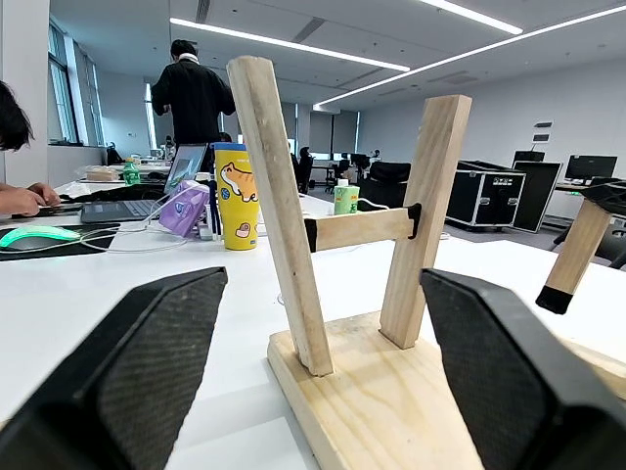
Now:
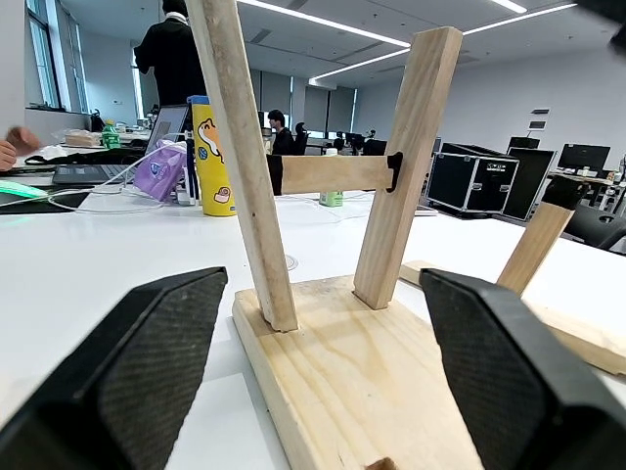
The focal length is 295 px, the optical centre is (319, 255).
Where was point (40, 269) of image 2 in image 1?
[85, 315]
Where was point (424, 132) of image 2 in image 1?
[440, 186]
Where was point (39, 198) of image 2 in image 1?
[73, 240]
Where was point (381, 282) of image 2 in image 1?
[408, 322]
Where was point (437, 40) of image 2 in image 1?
[449, 106]
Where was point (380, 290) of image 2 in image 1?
[406, 330]
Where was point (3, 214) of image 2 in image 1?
[38, 258]
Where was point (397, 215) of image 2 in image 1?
[419, 261]
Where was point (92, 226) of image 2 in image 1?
[121, 265]
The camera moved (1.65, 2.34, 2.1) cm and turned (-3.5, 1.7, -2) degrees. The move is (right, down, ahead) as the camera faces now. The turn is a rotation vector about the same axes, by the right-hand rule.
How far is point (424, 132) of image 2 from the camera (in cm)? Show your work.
Same point in image 1: (440, 186)
Lens distortion: small
Without the rotation = (440, 186) rotated by (3.5, -1.7, 2) degrees = (434, 172)
Shift in y = 172 - 132 = 40 px
Pixels from centre = 172 - 255 = -83 px
Depth = (focal length * move down - pixels from centre * move ahead) / shift = (295 * 2.34 - (-83) * 2.1) / 40 = (690.3 - (-174.3)) / 40 = 864.6 / 40 = 21.6 cm
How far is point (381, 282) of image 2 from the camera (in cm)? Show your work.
Same point in image 1: (408, 322)
Lens distortion: small
Without the rotation = (408, 322) rotated by (3.5, -1.7, 2) degrees = (395, 306)
Shift in y = 306 - 282 = 24 px
Pixels from centre = 306 - 255 = 51 px
Depth = (focal length * move down - pixels from centre * move ahead) / shift = (295 * 2.34 - 51 * 2.1) / 24 = (690.3 - 107.1) / 24 = 583.2 / 24 = 24.3 cm
